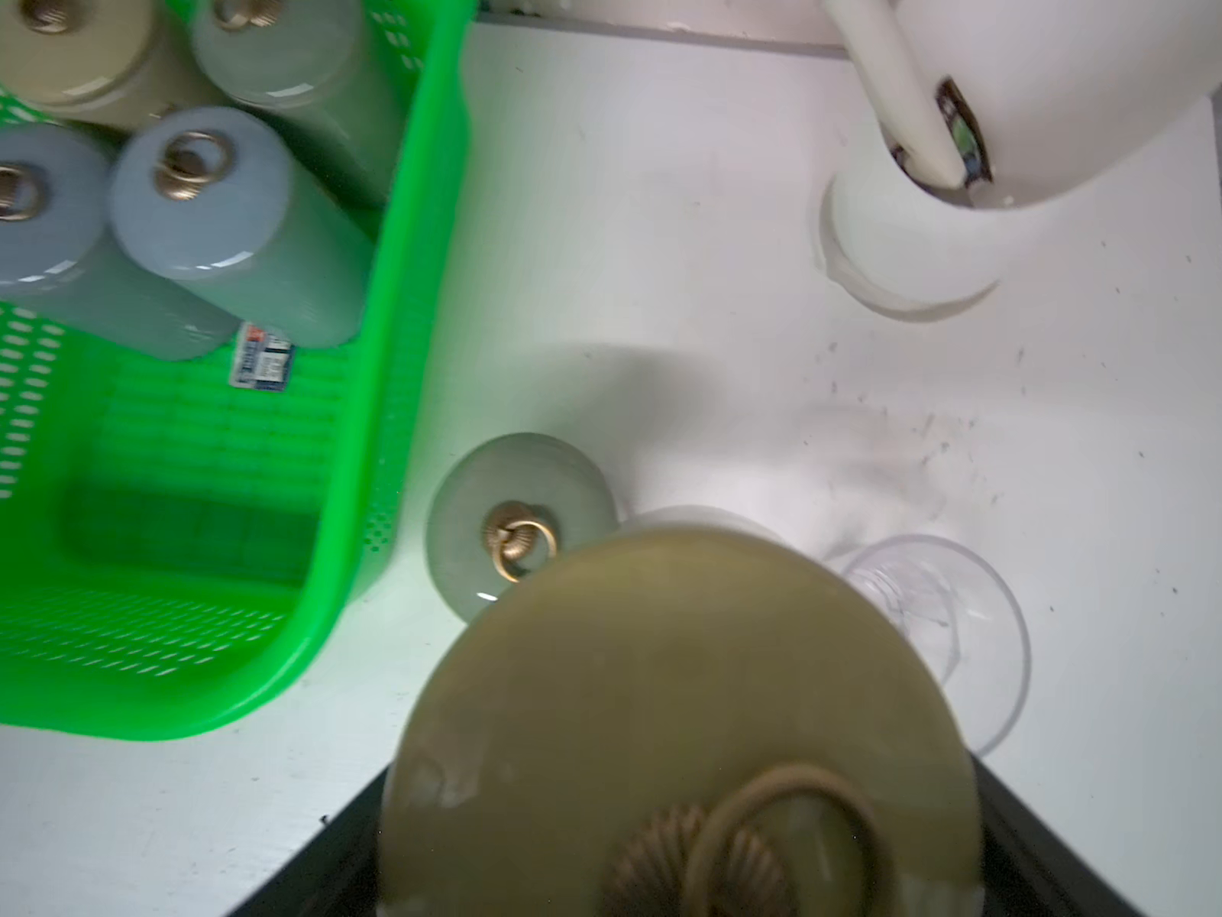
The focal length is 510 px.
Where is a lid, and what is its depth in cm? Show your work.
Location: (202, 173)
Edge pixels: (120, 242), (281, 140)
Apparent span = √((281 - 120)² + (242 - 140)²) = 191 px
Real span ≈ 8.0 cm
Distance = focal length × real span / apparent span = 510 × 8.0 / 191 = 21.4 cm
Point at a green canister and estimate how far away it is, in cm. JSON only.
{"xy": [289, 59], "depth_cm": 24.0}
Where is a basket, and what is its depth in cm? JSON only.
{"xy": [171, 513], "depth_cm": 29.1}
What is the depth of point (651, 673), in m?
0.063
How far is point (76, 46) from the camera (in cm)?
23.5
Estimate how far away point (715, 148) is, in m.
0.342
